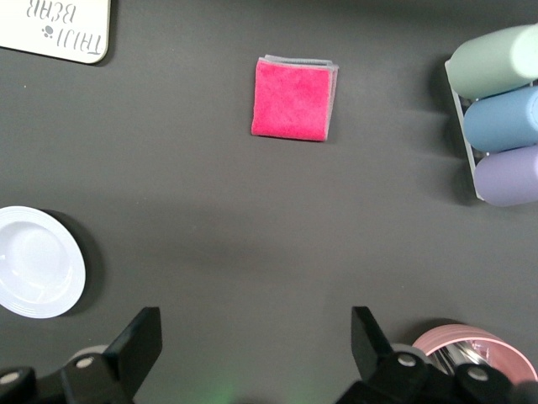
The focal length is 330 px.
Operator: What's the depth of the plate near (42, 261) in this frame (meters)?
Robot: 0.620 m.
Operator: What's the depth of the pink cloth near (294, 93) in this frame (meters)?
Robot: 0.500 m.
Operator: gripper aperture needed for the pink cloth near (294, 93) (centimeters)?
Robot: 11.9 cm.
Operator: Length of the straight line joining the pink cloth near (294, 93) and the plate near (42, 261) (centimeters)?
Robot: 56.7 cm.
